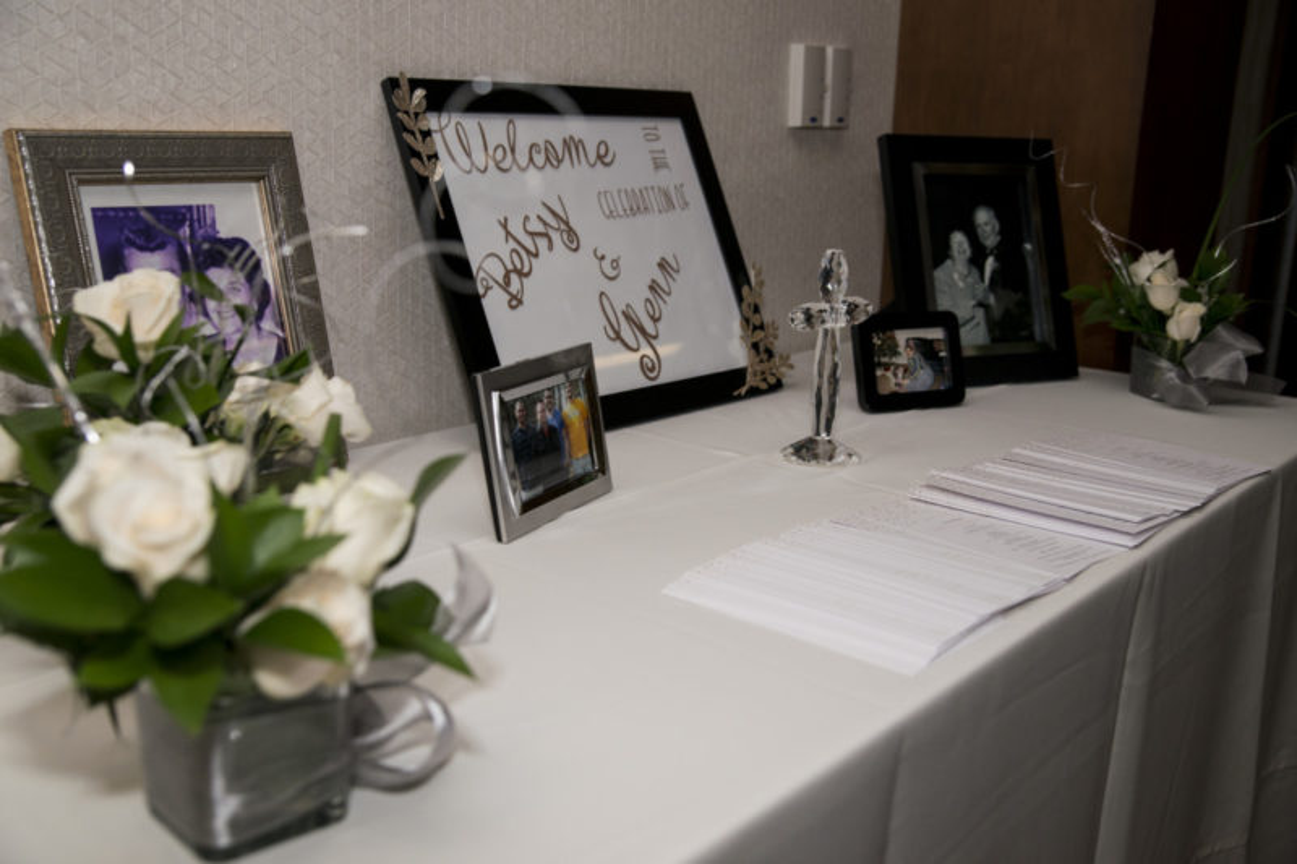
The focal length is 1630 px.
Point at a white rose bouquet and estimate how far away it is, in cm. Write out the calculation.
Position in the image: (1163, 300)
Opposite edges: (1064, 295), (1245, 299)
Apparent size = √((1245 − 1064)² + (299 − 295)²) = 181 px
Real size ≈ 24.7 cm
Depth = focal length × real size ÷ apparent size = 1630 × 24.7 ÷ 181 = 222.4 cm
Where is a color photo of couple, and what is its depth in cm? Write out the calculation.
Position in the image: (206, 258)
Opposite edges: (91, 208), (287, 344)
Apparent size = √((287 − 91)² + (344 − 208)²) = 239 px
Real size ≈ 24.2 cm
Depth = focal length × real size ÷ apparent size = 1630 × 24.2 ÷ 239 = 165.0 cm
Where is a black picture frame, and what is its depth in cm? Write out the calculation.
Position in the image: (590, 258)
Opposite edges: (386, 80), (766, 391)
Apparent size = √((766 − 386)² + (391 − 80)²) = 491 px
Real size ≈ 60.5 cm
Depth = focal length × real size ÷ apparent size = 1630 × 60.5 ÷ 491 = 200.8 cm
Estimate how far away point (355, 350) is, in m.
1.881
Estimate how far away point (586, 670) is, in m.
1.362
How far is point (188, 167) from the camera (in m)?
1.653
